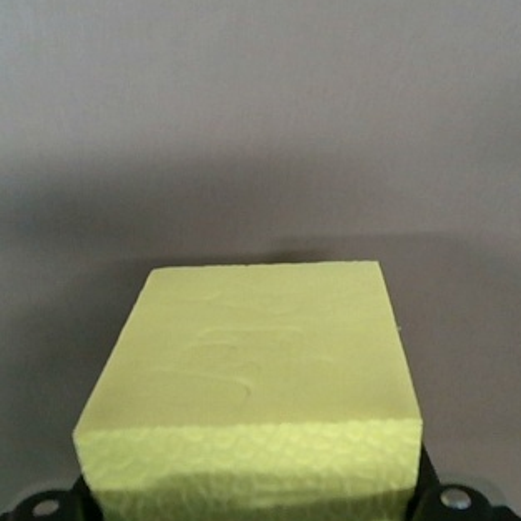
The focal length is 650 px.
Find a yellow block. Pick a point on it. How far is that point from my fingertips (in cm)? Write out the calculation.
Where the fingertips would meet: at (267, 435), depth ≈ 16.4 cm
Yellow block: at (248, 431), depth ≈ 10.7 cm
Forward = object depth − fingertip depth = 10.7 − 16.4 = -5.7 cm
Right of the fingertips ≈ 0.1 cm
Down from the fingertips ≈ -2.1 cm
Straight-line distance = √(forward² + right² + down²) = √((-5.7)² + 0.1² + (-2.1)²) = 6.1 cm
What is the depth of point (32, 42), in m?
0.209
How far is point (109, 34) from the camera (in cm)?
20.7
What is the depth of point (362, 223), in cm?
21.5
